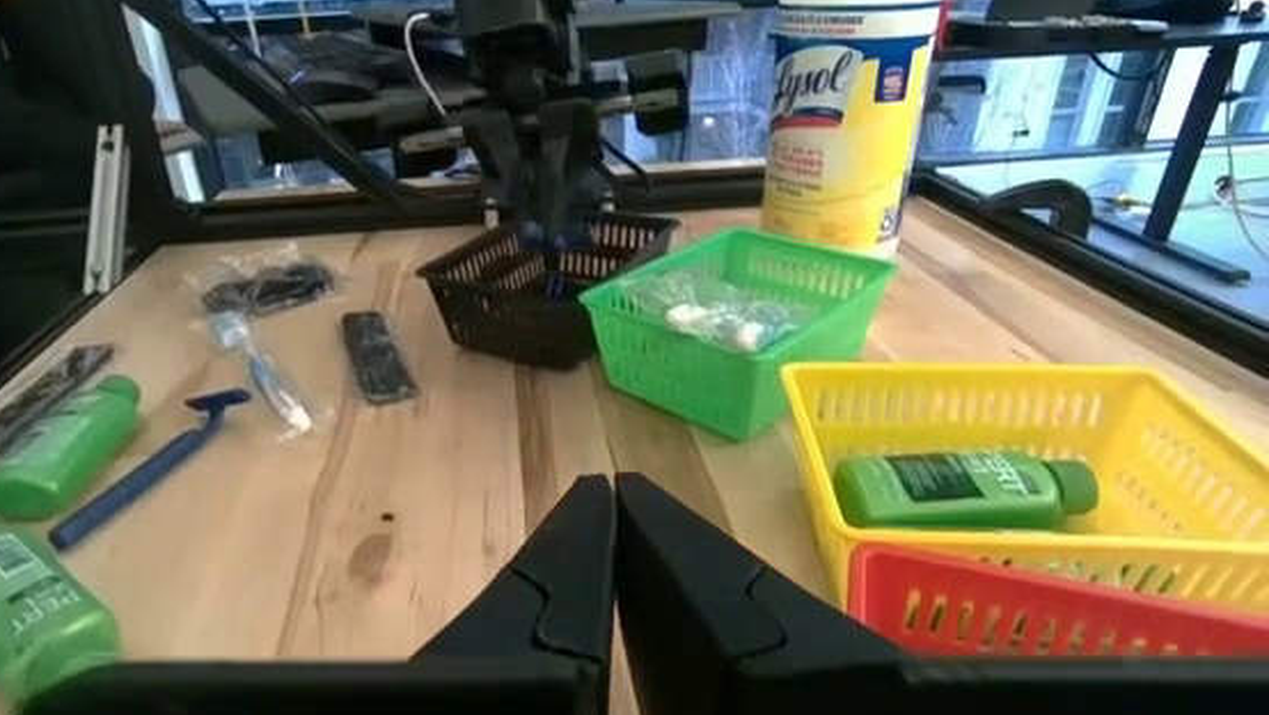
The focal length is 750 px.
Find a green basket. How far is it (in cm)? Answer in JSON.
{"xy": [702, 381], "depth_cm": 36.0}
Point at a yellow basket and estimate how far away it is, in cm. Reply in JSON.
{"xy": [1189, 493], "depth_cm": 27.9}
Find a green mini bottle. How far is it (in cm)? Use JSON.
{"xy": [24, 615], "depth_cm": 25.4}
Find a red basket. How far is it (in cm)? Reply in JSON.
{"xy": [956, 608], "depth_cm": 21.7}
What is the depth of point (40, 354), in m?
0.500
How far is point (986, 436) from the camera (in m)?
0.319
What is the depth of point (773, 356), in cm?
33.1
